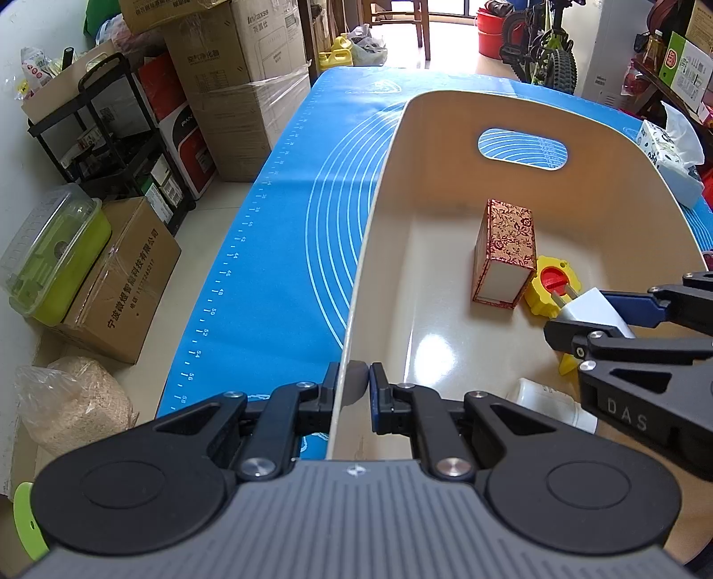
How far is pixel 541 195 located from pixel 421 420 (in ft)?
0.902

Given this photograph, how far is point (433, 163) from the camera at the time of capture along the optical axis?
268 millimetres

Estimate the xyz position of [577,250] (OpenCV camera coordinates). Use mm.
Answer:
(214, -40, 271)

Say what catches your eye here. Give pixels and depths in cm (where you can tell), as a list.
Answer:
- blue mat (276, 232): 31.4 cm
- beige bin (379, 214)
- red patterned box (506, 252): 21.0 cm
- black rack (106, 132)
- green container (53, 258)

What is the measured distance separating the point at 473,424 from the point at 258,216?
30.3 cm

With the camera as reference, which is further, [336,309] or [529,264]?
[336,309]

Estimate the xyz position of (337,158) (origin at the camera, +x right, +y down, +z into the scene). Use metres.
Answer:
(-0.023, -0.156, 0.369)

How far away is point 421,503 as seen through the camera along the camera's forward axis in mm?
49

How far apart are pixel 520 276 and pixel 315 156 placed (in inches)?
10.90

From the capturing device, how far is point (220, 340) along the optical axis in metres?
0.257

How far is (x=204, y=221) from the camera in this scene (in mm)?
1016

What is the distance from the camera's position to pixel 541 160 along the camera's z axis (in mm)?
351

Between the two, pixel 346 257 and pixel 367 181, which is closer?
pixel 346 257

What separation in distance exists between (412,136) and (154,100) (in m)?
0.927

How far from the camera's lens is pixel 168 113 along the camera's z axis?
793mm

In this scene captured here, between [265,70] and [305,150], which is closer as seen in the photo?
[305,150]

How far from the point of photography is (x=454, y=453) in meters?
0.062

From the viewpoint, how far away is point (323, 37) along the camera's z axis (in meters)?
1.227
